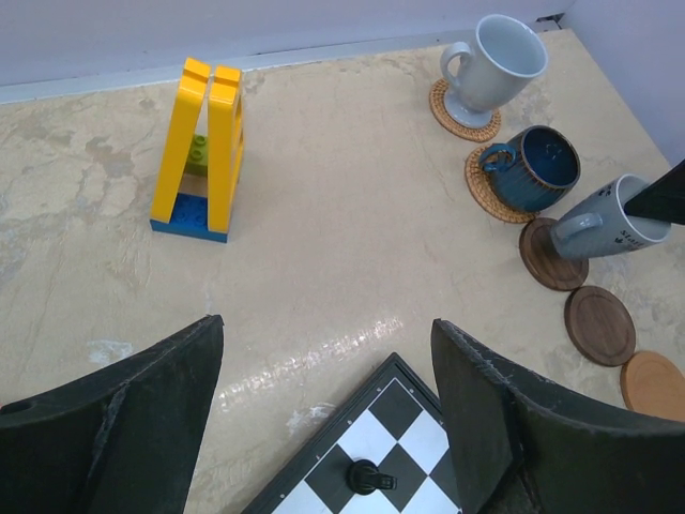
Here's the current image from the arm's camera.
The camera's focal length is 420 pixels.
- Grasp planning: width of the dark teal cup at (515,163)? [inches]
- 3.7 in
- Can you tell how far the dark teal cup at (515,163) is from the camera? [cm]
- 43.1 cm
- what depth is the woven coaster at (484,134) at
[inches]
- 20.2 in
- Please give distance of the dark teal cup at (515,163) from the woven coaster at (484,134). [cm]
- 10.0 cm
